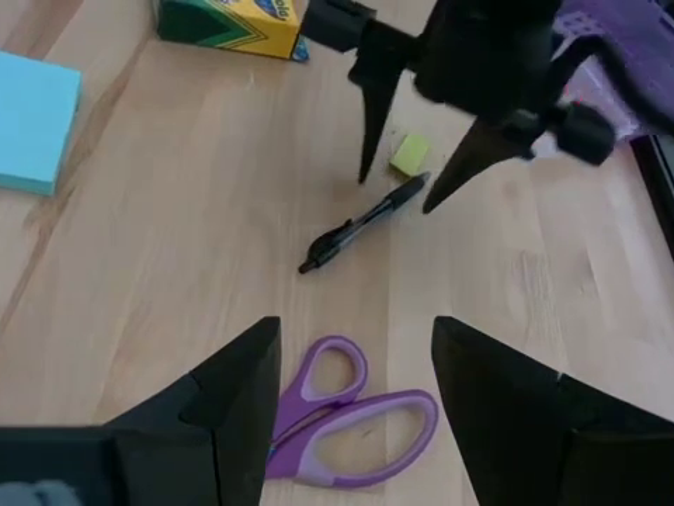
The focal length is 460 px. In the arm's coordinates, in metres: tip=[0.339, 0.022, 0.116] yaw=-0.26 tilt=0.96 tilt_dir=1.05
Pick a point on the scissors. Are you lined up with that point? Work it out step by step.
Scissors: at (292, 463)
Spot straight below the gripper: (240, 431)
Offset right in the picture ≈ 0.025 m
Offset up in the picture ≈ -0.013 m
Picture right, in the arm's axes = (cos(yaw), sin(yaw)) = (cos(-0.26), sin(-0.26)) = (0.966, -0.257)
Picture up, in the arm's axes = (-sin(yaw), cos(yaw)) = (0.257, 0.966)
Move = offset right × picture right + offset up × picture up = 0.025 × (0.966, -0.257) + (-0.013) × (0.257, 0.966) = (0.021, -0.019) m
Target = tip + move = (0.339, 0.022) + (0.021, -0.019) = (0.360, 0.003) m
Length of the move = √(0.021² + (-0.019)²) = 0.028 m
Lined up (within 0.02 m)? 0.028 ≥ 0.02, so no
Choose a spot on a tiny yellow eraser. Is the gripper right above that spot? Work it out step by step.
Tiny yellow eraser: at (409, 159)
Spot straight below the gripper: (240, 431)
Offset right in the picture ≈ 0.109 m
Offset up in the picture ≈ 0.200 m
Picture right, in the arm's axes = (cos(yaw), sin(yaw)) = (cos(-0.26), sin(-0.26)) = (0.966, -0.257)
Picture up, in the arm's axes = (-sin(yaw), cos(yaw)) = (0.257, 0.966)
Move = offset right × picture right + offset up × picture up = 0.109 × (0.966, -0.257) + 0.200 × (0.257, 0.966) = (0.157, 0.165) m
Target = tip + move = (0.339, 0.022) + (0.157, 0.165) = (0.496, 0.187) m
Length of the move = √(0.157² + 0.165²) = 0.228 m
Lined up (within 0.02 m)? 0.228 ≥ 0.02, so no
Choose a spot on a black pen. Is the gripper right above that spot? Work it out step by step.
Black pen: at (330, 243)
Spot straight below the gripper: (240, 431)
Offset right in the picture ≈ 0.044 m
Offset up in the picture ≈ 0.110 m
Picture right, in the arm's axes = (cos(yaw), sin(yaw)) = (cos(-0.26), sin(-0.26)) = (0.966, -0.257)
Picture up, in the arm's axes = (-sin(yaw), cos(yaw)) = (0.257, 0.966)
Move = offset right × picture right + offset up × picture up = 0.044 × (0.966, -0.257) + 0.110 × (0.257, 0.966) = (0.071, 0.095) m
Target = tip + move = (0.339, 0.022) + (0.071, 0.095) = (0.410, 0.117) m
Length of the move = √(0.071² + 0.095²) = 0.119 m
Lined up (within 0.02 m)? 0.119 ≥ 0.02, so no
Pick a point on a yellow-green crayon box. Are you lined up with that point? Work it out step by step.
Yellow-green crayon box: at (240, 26)
Spot straight below the gripper: (240, 431)
Offset right in the picture ≈ -0.030 m
Offset up in the picture ≈ 0.261 m
Picture right, in the arm's axes = (cos(yaw), sin(yaw)) = (cos(-0.26), sin(-0.26)) = (0.966, -0.257)
Picture up, in the arm's axes = (-sin(yaw), cos(yaw)) = (0.257, 0.966)
Move = offset right × picture right + offset up × picture up = -0.030 × (0.966, -0.257) + 0.261 × (0.257, 0.966) = (0.038, 0.260) m
Target = tip + move = (0.339, 0.022) + (0.038, 0.260) = (0.377, 0.282) m
Length of the move = √(0.038² + 0.260²) = 0.263 m
Lined up (within 0.02 m)? 0.263 ≥ 0.02, so no
